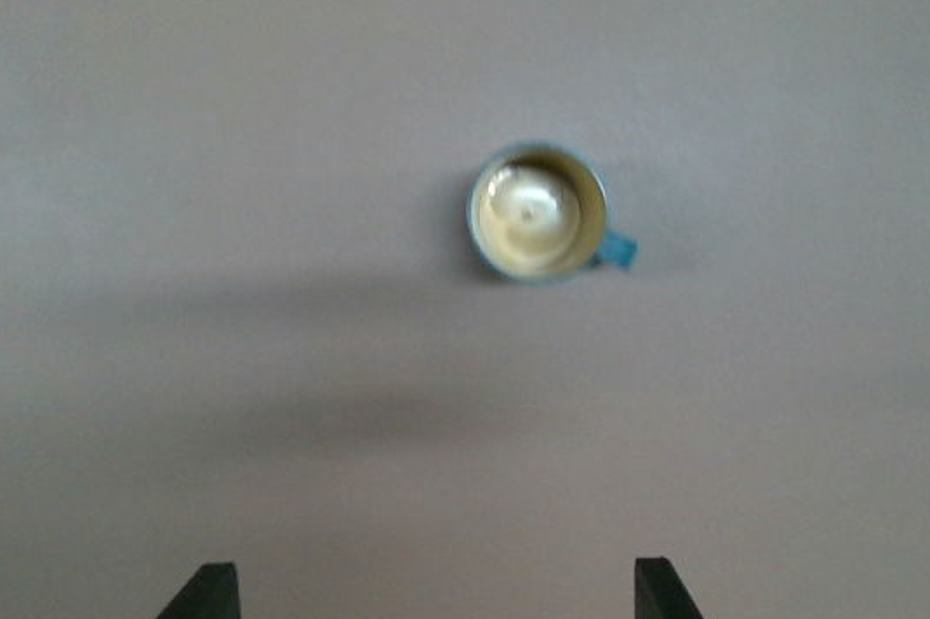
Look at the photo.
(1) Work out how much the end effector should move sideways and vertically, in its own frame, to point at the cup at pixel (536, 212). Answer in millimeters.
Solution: 51 millimeters to the right / 102 millimeters up
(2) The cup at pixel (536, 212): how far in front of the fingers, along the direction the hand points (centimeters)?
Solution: 33.2 centimeters
